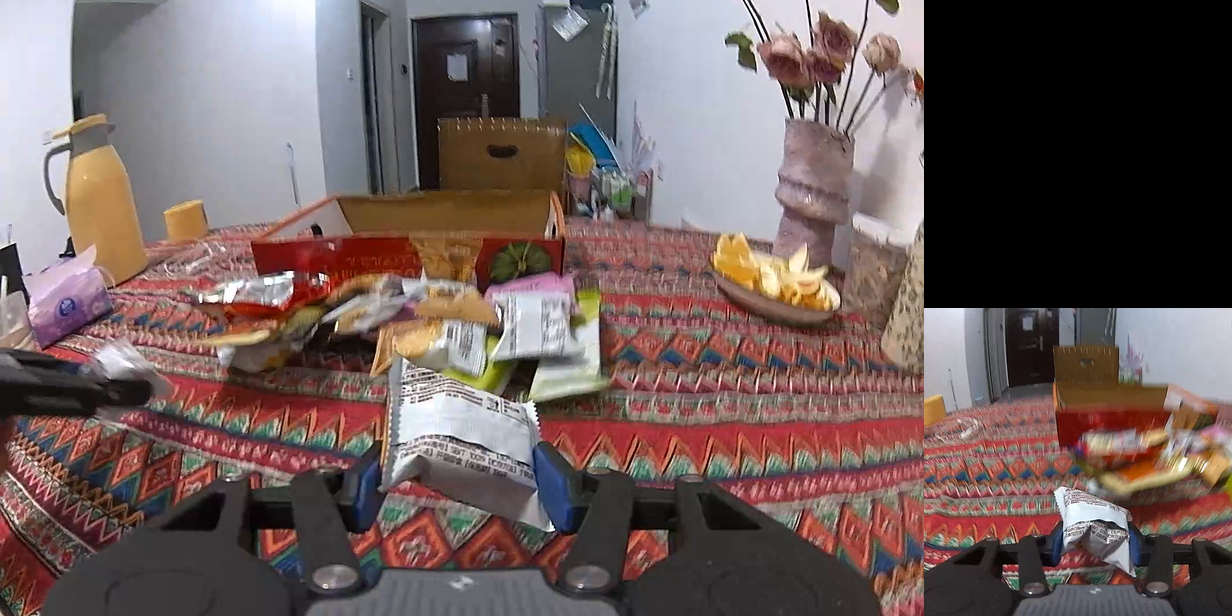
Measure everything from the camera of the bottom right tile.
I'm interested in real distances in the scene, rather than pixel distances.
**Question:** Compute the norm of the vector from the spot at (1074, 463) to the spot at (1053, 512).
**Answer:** ~10.3 cm

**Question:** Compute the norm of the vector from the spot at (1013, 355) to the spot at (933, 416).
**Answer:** ~431.0 cm

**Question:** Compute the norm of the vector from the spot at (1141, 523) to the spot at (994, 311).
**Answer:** ~448.8 cm

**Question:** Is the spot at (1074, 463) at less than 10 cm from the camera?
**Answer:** no

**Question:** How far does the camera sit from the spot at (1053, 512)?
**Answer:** I'd say 23.3 cm.

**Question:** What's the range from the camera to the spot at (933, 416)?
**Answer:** About 55.1 cm from the camera.

